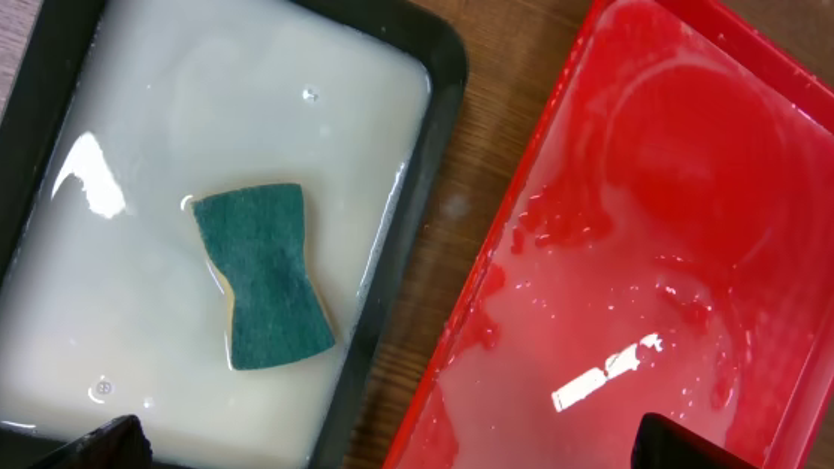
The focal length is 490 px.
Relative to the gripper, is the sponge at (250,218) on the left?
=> Yes
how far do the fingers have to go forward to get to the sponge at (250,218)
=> 17.3 centimeters
